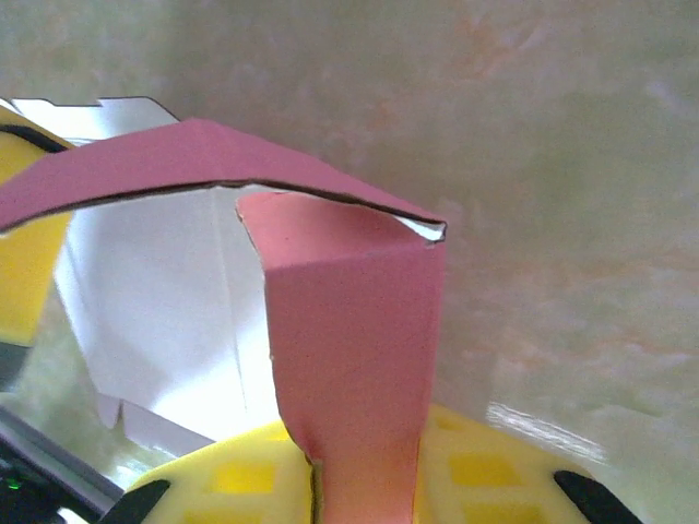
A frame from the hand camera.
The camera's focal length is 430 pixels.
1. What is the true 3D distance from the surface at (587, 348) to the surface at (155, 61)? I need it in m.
About 0.273 m.
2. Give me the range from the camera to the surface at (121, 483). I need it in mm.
About 338 mm.
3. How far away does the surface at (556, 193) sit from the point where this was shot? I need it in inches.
About 6.8 in.
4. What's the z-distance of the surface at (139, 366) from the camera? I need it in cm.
About 29.8 cm.
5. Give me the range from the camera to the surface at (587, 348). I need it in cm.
About 17.9 cm.
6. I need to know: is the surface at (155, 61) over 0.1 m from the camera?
Yes.
